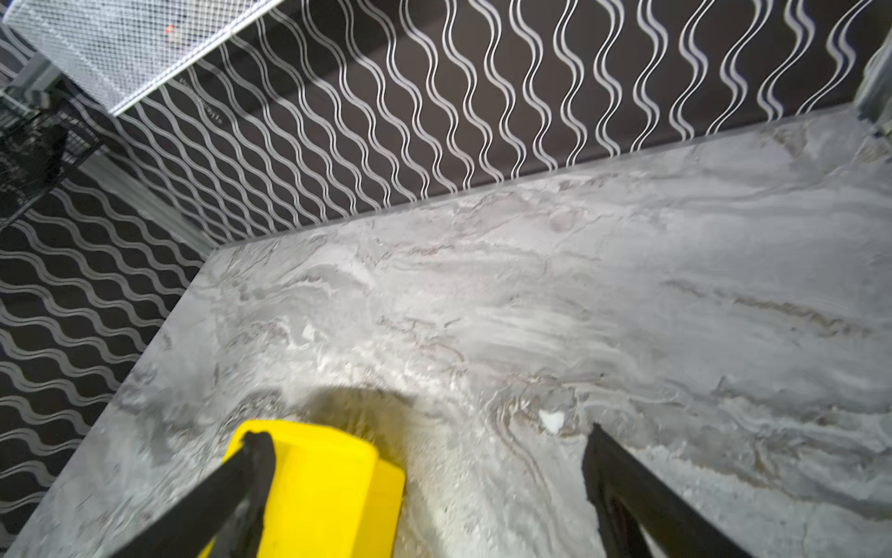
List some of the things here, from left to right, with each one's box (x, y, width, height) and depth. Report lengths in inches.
white mesh basket: [3, 0, 278, 115]; 13.3 in
yellow box: [224, 420, 181, 138]; 12.6 in

